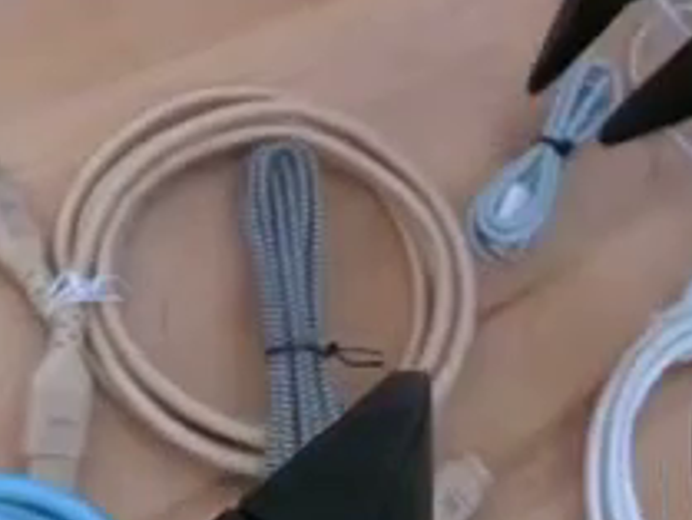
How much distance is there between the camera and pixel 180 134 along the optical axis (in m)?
0.390

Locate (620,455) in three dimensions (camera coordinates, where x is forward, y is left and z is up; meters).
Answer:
(0.389, -0.102, -0.072)

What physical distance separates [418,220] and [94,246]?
119 millimetres

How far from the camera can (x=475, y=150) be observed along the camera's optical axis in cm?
43.7

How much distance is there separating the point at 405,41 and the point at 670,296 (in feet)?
0.507

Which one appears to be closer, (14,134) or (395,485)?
(395,485)

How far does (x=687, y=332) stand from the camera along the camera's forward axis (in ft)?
1.379

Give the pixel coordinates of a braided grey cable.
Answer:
[269,260]

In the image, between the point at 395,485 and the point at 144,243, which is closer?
the point at 395,485

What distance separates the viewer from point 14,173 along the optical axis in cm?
37.1

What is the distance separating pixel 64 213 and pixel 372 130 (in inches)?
4.65

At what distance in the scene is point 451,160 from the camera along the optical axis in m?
0.431

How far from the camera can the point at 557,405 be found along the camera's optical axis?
0.406 metres

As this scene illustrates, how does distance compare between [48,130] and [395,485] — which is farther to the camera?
[48,130]

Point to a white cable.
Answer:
(620, 481)

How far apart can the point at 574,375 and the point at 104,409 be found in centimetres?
17.5

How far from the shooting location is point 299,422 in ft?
1.124

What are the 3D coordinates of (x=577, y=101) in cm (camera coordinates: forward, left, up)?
(44.2, -9.8, 6.7)

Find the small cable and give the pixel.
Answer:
(534, 190)

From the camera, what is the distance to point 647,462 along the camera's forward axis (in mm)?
411
